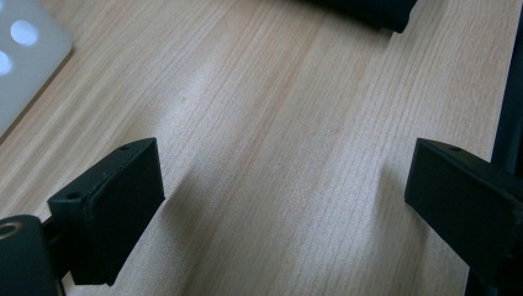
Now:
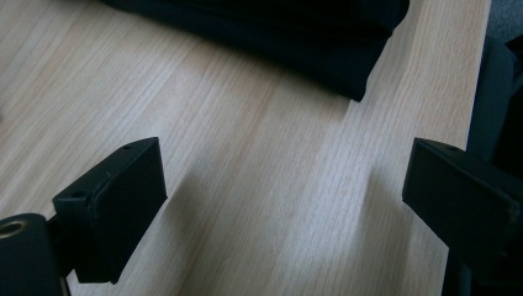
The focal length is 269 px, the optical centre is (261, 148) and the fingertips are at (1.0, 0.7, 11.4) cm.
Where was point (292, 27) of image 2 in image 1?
out of view
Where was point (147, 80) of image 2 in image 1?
[201, 21]
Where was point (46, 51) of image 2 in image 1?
out of view
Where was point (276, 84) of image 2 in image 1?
[321, 23]
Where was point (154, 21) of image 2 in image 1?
out of view
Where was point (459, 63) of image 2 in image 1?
[500, 6]
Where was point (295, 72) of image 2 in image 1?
[338, 13]
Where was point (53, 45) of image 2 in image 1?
out of view
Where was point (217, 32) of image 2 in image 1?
out of view
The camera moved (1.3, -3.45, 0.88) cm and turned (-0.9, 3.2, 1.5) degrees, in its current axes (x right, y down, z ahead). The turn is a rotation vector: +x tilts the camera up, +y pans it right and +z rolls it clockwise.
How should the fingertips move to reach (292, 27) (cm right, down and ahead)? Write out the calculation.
In image 1: out of view, so can't triangulate
Depth by eye ~ 11.0 cm
Right of the camera = (x - centre x) * depth / focal length = (292 - 261) * 11.0 / 269 = 1.3 cm
Down from the camera = (y - centre y) * depth / focal length = (27 - 148) * 11.0 / 269 = -4.9 cm
From the fingertips = (right, down, depth) - fingertips = (1.3, -4.9, 11.0) - (1.0, 0.7, 11.4) = (0.3, -5.6, -0.4) cm
Between the fingers? no
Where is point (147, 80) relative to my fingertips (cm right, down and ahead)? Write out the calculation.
In image 1: (201, 21)
Lens distortion: small
With the camera's turn undone = (201, 21) rotated by (0.9, -3.2, -1.5) degrees = (181, 16)
Parallax in y = 16 - 80 = -64 px
Pixels from centre = 16 - 148 = -132 px
Depth = (focal length * move down - pixels from centre * move ahead) / parallax = (269 * (-3.45) - (-132) * 0.88) / (-64) = (-928.05 - (-116.16)) / (-64) = -811.89 / (-64) = 12.7 cm
Right of the camera = (x - centre x) * depth / focal length = (147 - 261) * 12.7 / 269 = -5.4 cm
Down from the camera = (y - centre y) * depth / focal length = (80 - 148) * 12.7 / 269 = -3.2 cm
From the fingertips = (right, down, depth) - fingertips = (-5.4, -3.2, 12.7) - (1.0, 0.7, 11.4) = (-6.4, -3.9, 1.3) cm
Between the fingers? no
